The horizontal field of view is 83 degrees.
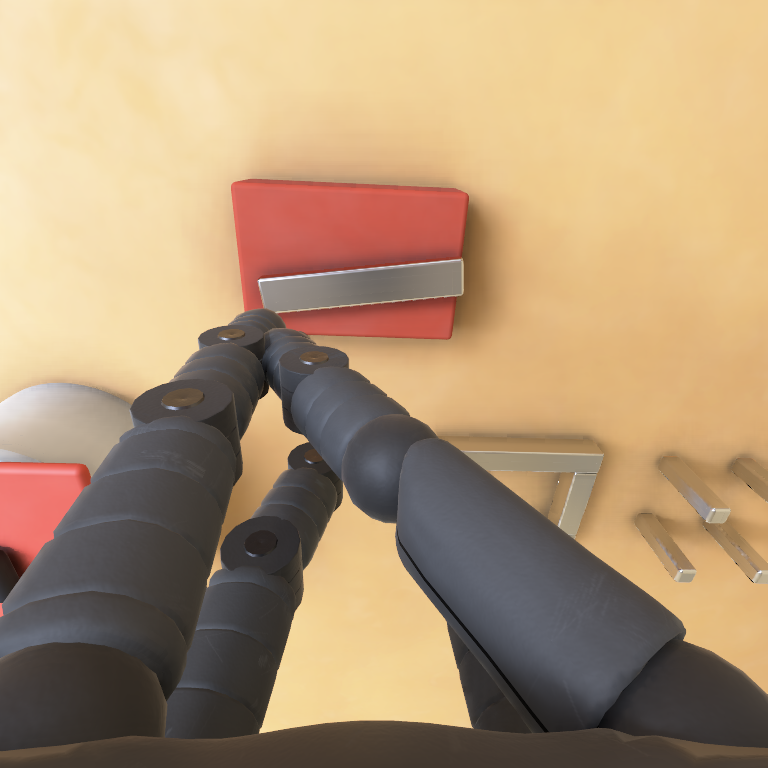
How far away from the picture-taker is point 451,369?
302 mm

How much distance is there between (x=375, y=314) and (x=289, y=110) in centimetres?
11.5

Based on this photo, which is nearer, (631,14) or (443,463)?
(443,463)

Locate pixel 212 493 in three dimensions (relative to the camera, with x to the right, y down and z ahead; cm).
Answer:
(-2.6, 1.7, 6.6)

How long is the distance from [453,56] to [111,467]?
248 mm

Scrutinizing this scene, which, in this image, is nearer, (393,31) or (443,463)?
(443,463)

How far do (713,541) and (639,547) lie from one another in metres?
0.065

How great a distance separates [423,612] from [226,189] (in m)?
0.402

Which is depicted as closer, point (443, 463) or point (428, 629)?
point (443, 463)

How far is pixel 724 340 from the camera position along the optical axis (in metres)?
0.295

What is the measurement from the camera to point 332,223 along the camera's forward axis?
8.76 inches

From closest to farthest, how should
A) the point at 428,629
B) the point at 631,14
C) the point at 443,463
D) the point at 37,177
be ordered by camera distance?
1. the point at 443,463
2. the point at 631,14
3. the point at 37,177
4. the point at 428,629

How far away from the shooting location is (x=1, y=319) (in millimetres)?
279

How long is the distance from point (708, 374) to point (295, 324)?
0.288 meters

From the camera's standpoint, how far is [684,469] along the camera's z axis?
0.324m

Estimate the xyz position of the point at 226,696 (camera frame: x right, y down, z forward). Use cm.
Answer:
(-2.6, 5.1, 7.0)

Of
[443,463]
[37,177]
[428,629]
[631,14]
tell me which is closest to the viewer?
[443,463]

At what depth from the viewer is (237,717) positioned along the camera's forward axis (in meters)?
0.069

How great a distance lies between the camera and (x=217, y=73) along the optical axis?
8.69 inches

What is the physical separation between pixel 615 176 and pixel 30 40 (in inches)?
12.26

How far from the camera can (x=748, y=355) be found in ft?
0.988

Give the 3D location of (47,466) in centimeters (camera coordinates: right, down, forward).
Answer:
(-16.8, 4.1, 21.7)

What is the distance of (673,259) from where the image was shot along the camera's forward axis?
26.9 centimetres
